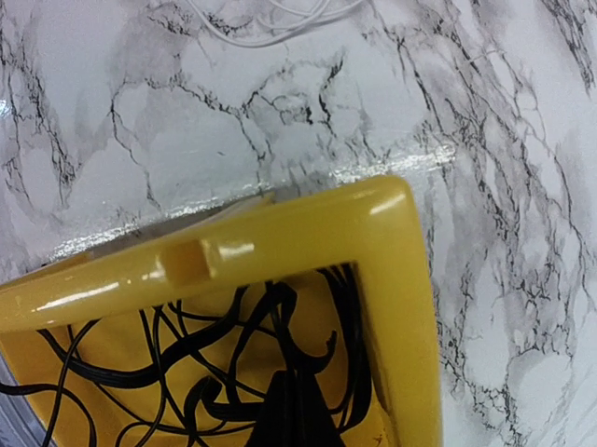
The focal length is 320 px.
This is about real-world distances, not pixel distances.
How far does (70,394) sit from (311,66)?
0.178m

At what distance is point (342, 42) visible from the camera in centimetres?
11.2

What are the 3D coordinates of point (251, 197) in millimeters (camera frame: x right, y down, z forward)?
(-15, -9, 124)

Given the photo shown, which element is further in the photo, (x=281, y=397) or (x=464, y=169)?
(x=464, y=169)

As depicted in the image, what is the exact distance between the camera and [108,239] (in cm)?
13.0

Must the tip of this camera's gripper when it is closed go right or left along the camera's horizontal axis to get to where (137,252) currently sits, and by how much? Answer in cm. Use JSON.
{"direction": "left", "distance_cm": 2.6}

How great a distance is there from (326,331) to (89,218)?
11.8 cm

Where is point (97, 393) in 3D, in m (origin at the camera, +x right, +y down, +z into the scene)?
(-0.105, 0.094, 0.136)

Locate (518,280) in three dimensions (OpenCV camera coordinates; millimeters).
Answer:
(106, 28, 123)

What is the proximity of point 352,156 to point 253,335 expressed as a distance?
8.2 cm

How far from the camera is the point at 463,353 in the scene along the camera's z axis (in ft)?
0.424

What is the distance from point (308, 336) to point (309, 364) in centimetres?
1.2

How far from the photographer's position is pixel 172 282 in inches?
1.83

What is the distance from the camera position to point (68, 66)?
0.389 ft

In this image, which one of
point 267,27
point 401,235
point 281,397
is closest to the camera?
point 401,235

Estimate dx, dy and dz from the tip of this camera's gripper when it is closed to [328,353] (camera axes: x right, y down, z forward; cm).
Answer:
(1.5, 0.4, 3.2)

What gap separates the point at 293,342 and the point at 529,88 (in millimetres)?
154

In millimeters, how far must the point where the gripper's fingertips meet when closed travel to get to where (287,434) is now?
32

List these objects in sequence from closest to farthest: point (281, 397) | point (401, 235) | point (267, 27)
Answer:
point (401, 235)
point (281, 397)
point (267, 27)

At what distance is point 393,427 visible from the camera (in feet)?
0.170

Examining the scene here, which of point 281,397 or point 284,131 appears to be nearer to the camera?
point 281,397

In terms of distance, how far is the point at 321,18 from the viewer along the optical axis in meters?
0.111

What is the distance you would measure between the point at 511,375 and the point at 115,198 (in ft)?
0.712

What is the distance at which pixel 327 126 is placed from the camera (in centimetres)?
11.8

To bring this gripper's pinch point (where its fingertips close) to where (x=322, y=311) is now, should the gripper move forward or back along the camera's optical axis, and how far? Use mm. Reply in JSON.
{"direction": "forward", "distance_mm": 32}

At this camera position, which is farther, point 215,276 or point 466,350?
point 466,350

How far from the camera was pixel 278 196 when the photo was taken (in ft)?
0.403
